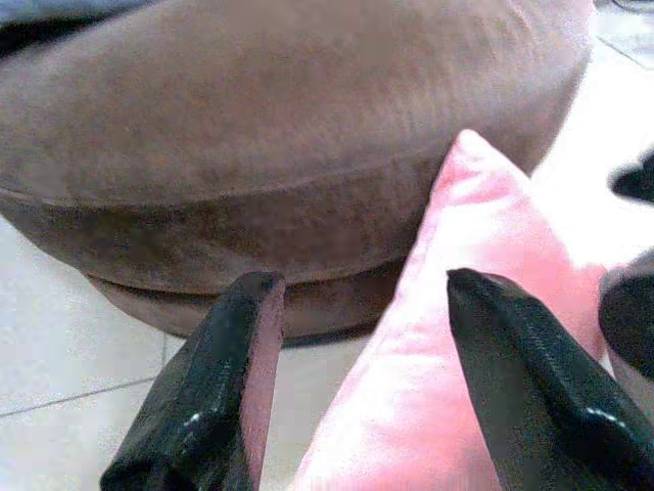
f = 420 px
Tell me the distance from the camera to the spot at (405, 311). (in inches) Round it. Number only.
15
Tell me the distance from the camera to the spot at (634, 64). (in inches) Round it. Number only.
37
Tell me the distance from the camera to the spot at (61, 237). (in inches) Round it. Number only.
16
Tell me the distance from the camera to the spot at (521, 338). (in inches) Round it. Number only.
3
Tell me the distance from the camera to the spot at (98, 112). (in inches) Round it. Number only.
13
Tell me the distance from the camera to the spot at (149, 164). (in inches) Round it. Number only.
13
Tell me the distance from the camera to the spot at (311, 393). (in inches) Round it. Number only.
22
